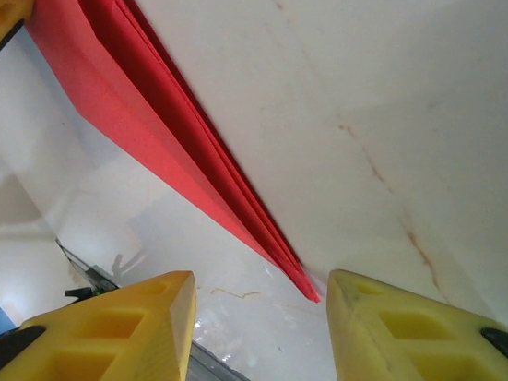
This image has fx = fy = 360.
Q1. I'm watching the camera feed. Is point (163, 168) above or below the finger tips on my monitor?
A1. above

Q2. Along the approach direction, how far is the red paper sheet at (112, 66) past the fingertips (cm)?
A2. 4.4

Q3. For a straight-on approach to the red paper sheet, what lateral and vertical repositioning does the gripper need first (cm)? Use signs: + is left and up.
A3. (+4.7, +4.8)

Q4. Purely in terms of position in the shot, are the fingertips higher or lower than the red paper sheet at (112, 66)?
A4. lower

